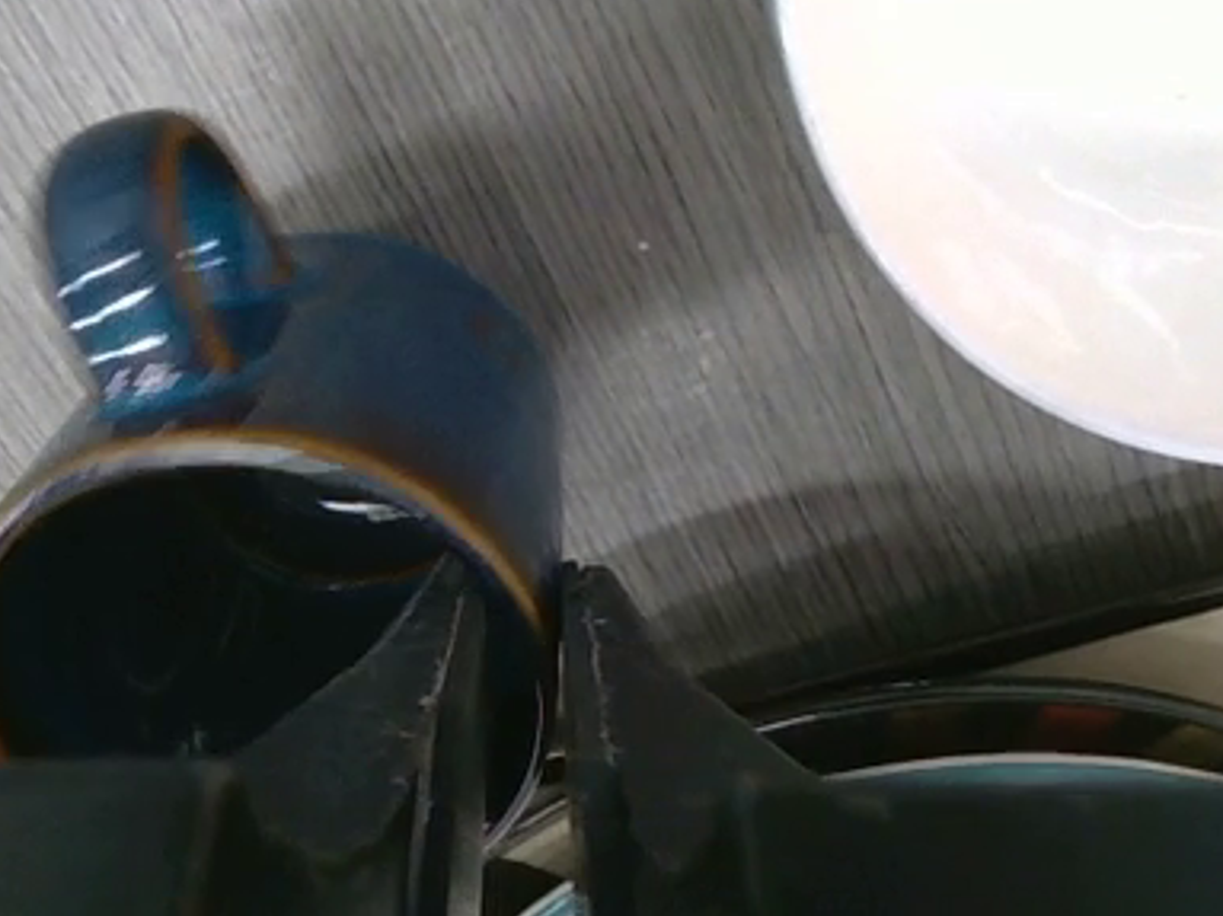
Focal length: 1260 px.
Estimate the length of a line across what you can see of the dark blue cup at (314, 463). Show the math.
Real span ≈ 5.7 cm
Edge pixels: (61, 433), (558, 493)
Span in the image = sqrt((558 - 61)^2 + (493 - 433)^2) = 501 px
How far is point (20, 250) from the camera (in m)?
0.193
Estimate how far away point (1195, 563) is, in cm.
21.1
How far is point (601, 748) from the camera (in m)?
0.089
